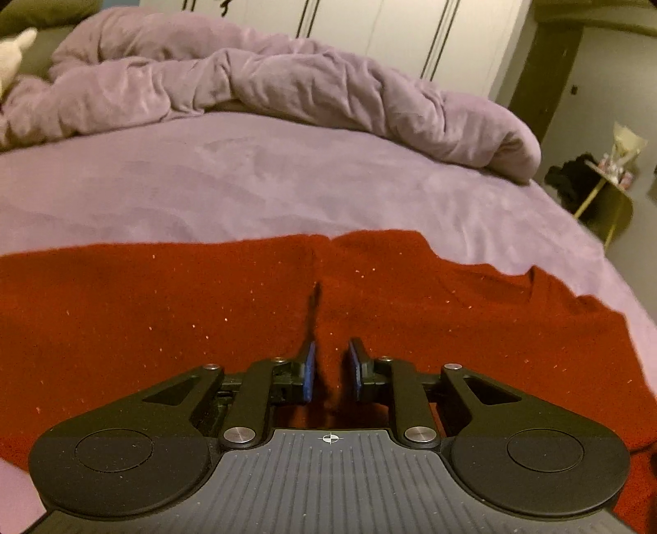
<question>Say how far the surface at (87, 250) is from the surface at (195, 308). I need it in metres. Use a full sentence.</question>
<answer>Between the surface at (87, 250) and the surface at (195, 308), the distance is 0.109 m.</answer>
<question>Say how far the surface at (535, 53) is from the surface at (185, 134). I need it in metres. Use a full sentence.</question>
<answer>Between the surface at (535, 53) and the surface at (185, 134), the distance is 3.836 m.</answer>
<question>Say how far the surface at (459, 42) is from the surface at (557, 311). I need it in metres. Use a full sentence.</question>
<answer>Between the surface at (459, 42) and the surface at (557, 311), the distance is 1.880 m.</answer>
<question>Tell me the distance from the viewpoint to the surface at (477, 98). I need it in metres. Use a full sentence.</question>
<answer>In this image, the depth of the surface at (477, 98) is roughly 0.634 m.</answer>
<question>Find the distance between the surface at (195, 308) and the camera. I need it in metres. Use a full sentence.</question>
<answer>The z-distance from the camera to the surface at (195, 308) is 0.170 m.</answer>
